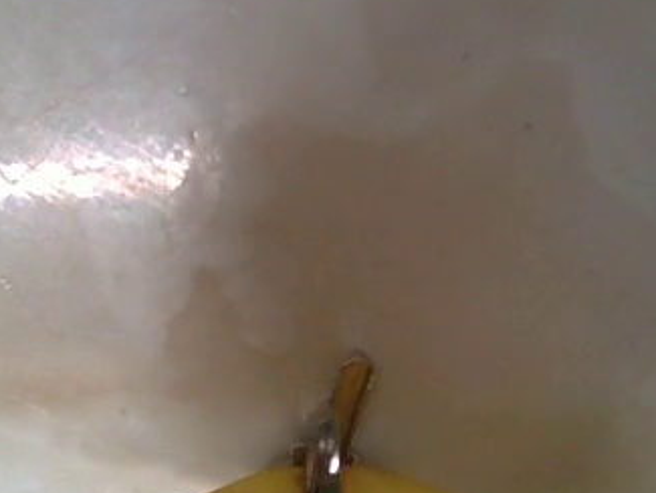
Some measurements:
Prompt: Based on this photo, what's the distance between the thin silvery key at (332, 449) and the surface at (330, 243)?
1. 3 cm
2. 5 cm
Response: 1

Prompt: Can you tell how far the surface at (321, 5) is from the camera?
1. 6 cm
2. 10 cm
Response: 1

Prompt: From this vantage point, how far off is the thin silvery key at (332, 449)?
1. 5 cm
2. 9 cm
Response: 2

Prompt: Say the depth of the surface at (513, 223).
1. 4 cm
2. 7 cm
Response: 2

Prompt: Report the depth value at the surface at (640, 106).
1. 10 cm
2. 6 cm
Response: 2

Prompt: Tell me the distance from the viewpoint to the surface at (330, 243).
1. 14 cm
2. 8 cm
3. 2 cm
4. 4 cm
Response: 2

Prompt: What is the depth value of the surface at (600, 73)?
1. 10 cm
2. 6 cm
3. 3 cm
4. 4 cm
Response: 2

